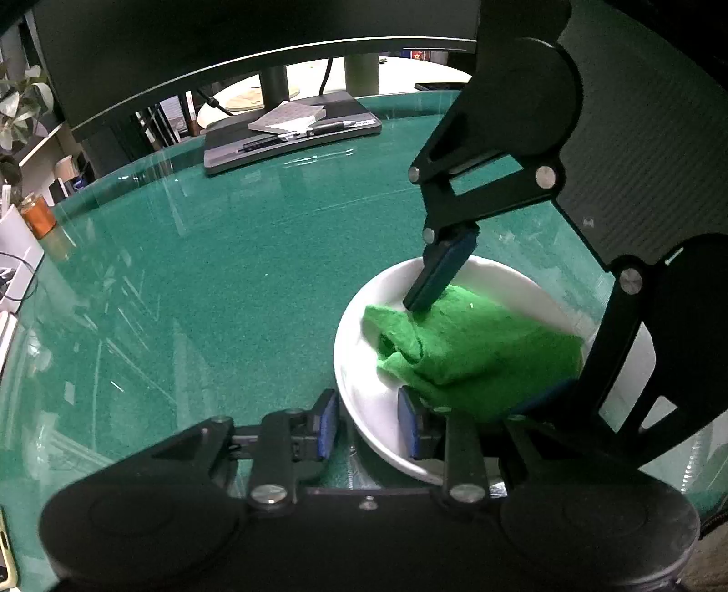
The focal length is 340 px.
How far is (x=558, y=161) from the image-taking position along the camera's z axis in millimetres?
80

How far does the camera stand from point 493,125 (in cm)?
9.4

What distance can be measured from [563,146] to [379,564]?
0.356 ft

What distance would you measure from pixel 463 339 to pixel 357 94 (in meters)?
0.634

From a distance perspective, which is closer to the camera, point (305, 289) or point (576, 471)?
point (576, 471)

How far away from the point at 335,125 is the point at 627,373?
0.378 m

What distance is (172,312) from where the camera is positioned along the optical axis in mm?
217

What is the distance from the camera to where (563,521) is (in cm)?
4.7

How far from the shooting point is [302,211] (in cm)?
27.9

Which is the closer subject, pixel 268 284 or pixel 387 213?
pixel 268 284

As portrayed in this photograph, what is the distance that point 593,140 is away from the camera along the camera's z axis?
6.8cm

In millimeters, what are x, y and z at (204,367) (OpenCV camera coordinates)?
(-102, 34, 191)

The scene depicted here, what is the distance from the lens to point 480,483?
6.3 cm

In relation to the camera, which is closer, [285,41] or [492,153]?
[492,153]

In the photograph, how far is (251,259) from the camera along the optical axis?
24.5cm

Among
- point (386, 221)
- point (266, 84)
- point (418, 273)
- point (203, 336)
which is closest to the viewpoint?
point (418, 273)

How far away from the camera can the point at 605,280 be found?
0.738 feet

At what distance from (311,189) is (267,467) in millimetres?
276

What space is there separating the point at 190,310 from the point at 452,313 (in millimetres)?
177

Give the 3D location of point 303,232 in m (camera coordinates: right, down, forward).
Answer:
(-0.053, -0.065, 0.262)

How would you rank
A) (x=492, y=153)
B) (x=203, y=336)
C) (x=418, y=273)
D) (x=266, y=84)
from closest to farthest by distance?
(x=492, y=153)
(x=418, y=273)
(x=203, y=336)
(x=266, y=84)

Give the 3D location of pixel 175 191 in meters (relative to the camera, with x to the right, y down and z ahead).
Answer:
(-0.221, -0.139, 0.322)
